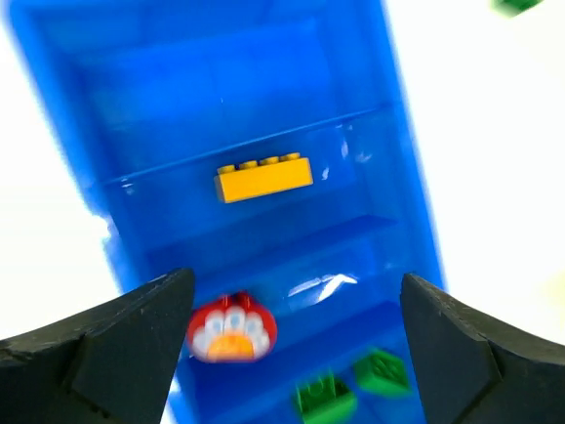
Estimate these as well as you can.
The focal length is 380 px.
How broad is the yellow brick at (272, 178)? About 0.8 inches.
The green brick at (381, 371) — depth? About 12.9 inches.
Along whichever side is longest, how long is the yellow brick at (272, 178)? About 2.6 inches.
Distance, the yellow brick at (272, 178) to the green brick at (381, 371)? About 7.4 inches.
